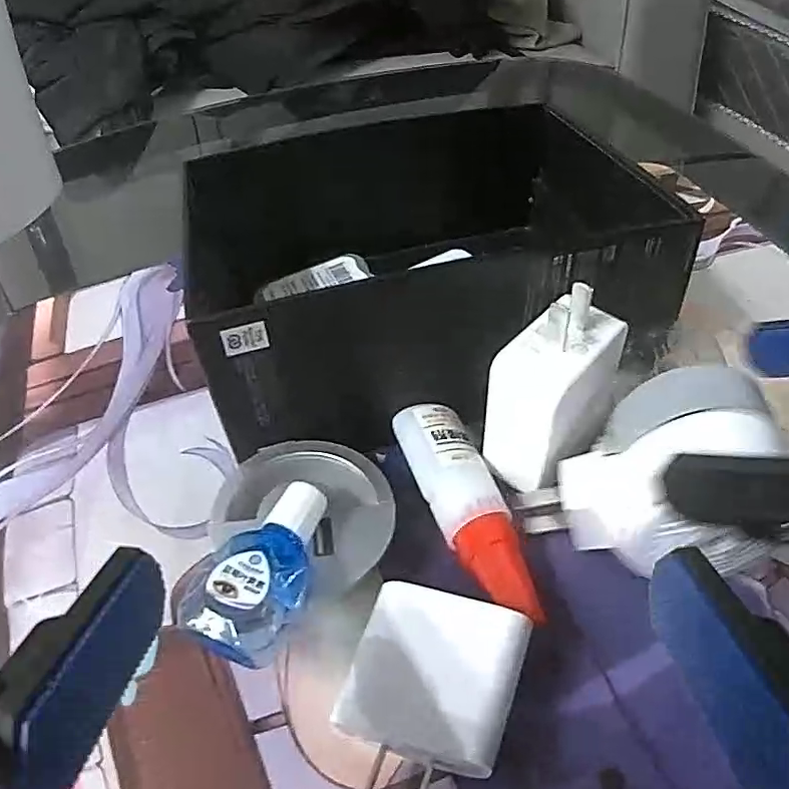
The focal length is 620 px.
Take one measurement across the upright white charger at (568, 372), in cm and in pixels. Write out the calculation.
Real size: about 6.2 cm
Endpoints: (487, 461), (617, 319)
Size in pixels = sqrt((617 - 487)^2 + (461 - 319)^2) = 193 px
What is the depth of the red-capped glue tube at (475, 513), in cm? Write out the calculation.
Real size: about 2.1 cm
Endpoints: (442, 531), (504, 499)
Size in pixels = sqrt((504 - 442)^2 + (531 - 499)^2) = 70 px
Depth = focal length * real size / size in pixels = 620 * 2.1 / 70 = 18.6 cm
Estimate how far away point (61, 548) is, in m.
0.190
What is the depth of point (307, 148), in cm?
25.1
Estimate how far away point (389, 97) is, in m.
0.538
